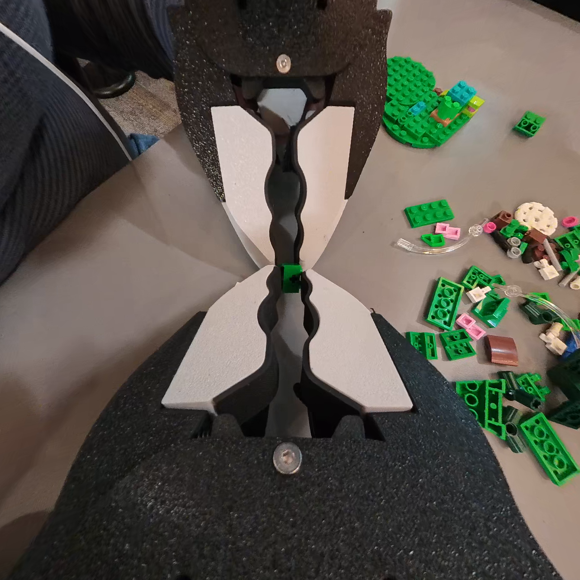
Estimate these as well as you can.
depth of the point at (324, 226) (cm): 13.5
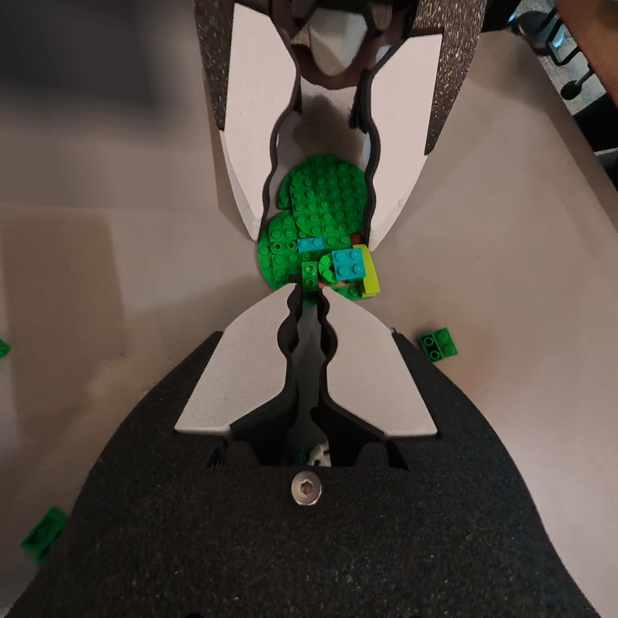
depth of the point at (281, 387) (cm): 7.3
